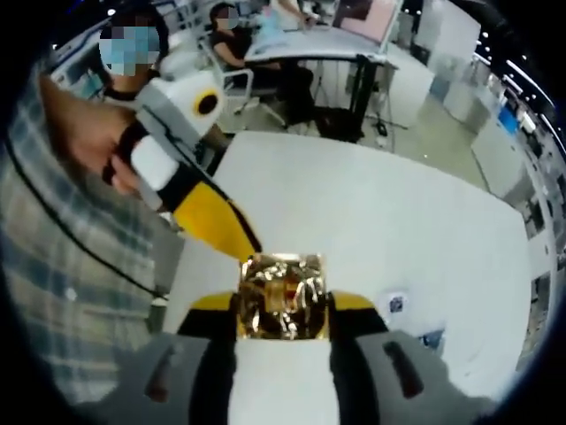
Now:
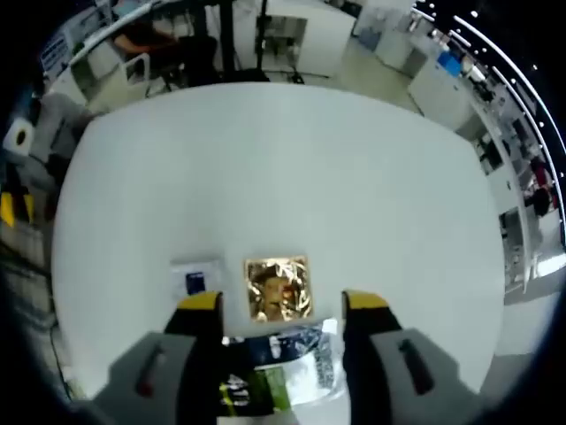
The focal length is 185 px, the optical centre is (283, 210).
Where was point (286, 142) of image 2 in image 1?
[434, 216]
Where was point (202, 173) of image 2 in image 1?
[393, 228]
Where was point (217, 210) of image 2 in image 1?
[403, 257]
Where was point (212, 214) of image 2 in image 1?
[401, 260]
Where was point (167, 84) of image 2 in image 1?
[260, 103]
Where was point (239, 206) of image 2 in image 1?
[414, 257]
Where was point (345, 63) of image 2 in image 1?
[419, 114]
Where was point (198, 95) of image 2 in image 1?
[371, 154]
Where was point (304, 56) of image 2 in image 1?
[388, 106]
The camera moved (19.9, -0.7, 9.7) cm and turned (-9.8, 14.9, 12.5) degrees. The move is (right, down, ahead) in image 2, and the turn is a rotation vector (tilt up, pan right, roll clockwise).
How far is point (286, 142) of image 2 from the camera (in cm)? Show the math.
In image 1: (434, 216)
Lens distortion: too large to triangulate
Depth: about 23.1 cm
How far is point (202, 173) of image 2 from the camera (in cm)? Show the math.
In image 1: (393, 228)
Lens distortion: too large to triangulate
Depth: about 20.2 cm
